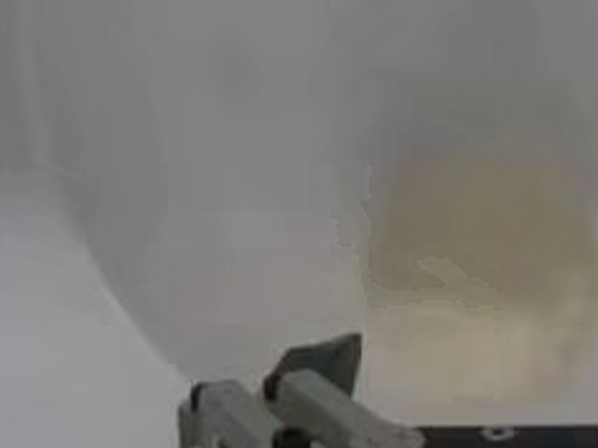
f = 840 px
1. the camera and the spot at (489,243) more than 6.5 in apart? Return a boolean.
True
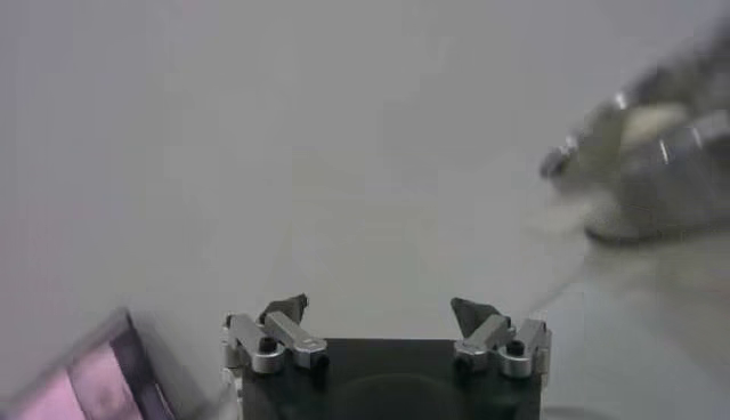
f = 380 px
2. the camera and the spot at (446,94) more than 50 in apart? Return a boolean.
False
